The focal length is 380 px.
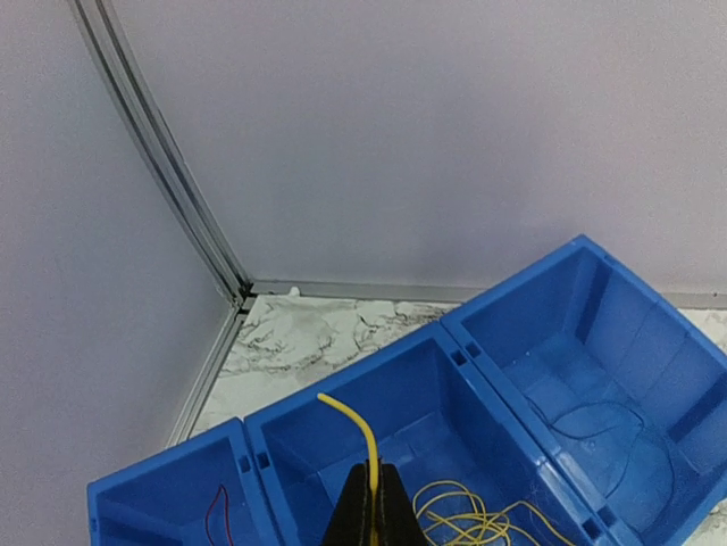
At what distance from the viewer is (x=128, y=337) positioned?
36.2 centimetres

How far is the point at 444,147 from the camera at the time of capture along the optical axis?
316 millimetres

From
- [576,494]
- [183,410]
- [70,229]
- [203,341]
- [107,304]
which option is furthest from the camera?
[203,341]

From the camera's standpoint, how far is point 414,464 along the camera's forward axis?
0.30 meters

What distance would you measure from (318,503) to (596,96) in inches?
15.14

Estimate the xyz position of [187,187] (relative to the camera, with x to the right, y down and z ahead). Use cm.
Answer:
(-21.8, -11.1, 41.3)

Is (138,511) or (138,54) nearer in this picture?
(138,511)

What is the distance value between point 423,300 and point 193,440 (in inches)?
11.34

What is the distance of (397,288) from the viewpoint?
46.1cm

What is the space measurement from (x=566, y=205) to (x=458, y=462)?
249 millimetres

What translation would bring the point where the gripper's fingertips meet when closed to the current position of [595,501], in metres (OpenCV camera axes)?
(0.118, 0.063, 0.063)

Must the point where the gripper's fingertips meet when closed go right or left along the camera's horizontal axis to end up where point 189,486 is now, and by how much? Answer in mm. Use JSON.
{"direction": "left", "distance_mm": 140}

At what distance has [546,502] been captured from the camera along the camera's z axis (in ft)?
0.59

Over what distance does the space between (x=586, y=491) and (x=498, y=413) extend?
7.0 cm

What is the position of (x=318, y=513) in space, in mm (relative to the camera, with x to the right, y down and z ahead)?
(-38, 171, 246)

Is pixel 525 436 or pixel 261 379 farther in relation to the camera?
pixel 261 379

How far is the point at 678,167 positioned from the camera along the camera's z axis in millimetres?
256

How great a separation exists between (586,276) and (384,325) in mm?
214

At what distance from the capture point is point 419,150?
1.063 feet

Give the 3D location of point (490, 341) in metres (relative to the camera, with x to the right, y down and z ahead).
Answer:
(0.096, 0.049, 0.297)

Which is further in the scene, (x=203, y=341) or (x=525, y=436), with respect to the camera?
(x=203, y=341)

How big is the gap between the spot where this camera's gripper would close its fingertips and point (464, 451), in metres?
0.23

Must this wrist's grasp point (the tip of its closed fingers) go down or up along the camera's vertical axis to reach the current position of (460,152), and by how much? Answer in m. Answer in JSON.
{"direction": "up", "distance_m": 0.164}

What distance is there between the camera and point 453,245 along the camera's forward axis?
15.61 inches

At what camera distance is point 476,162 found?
12.52 inches

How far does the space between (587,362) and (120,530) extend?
43.6 centimetres

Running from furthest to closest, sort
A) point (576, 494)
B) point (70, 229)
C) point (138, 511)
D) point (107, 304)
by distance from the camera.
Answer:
point (107, 304) → point (70, 229) → point (138, 511) → point (576, 494)
